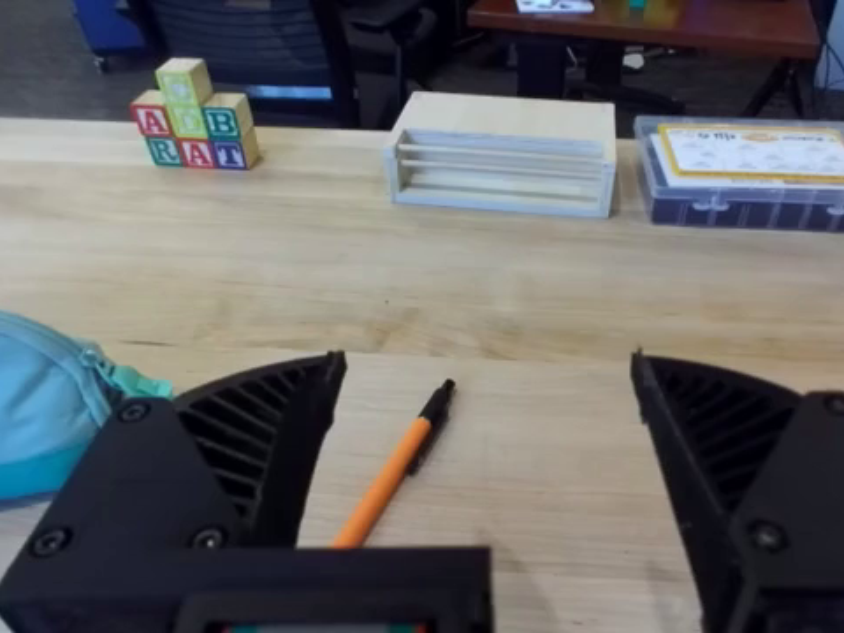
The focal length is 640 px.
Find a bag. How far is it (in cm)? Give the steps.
Location: (0, 405)
Opposite edges: (41, 324), (41, 494)
Size in pixels = 494 - 324 = 170 px
Real size ≈ 8.6 cm
Depth = focal length × real size / size in pixels = 640 × 8.6 / 170 = 32.4 cm
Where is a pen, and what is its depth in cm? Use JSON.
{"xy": [391, 466], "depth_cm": 33.1}
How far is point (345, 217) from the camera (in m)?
0.53
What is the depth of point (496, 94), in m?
2.65
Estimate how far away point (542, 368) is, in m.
0.40
